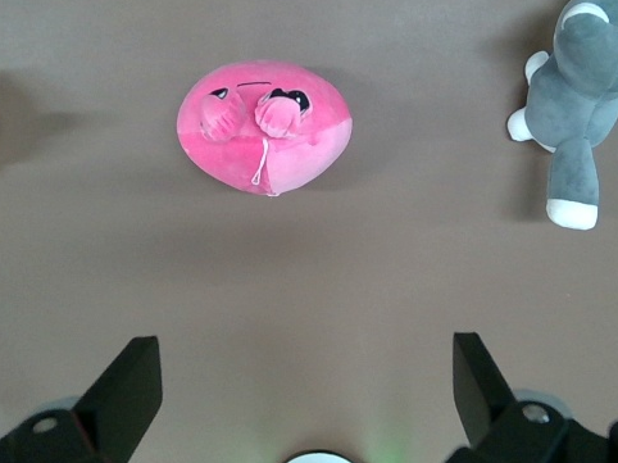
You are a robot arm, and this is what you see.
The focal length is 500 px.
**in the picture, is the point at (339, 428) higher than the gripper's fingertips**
no

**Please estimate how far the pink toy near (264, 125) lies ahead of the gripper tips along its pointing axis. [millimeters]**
288

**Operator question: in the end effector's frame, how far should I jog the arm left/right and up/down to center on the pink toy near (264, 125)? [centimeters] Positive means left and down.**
5.4, -6.0

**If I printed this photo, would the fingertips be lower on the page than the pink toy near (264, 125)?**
yes

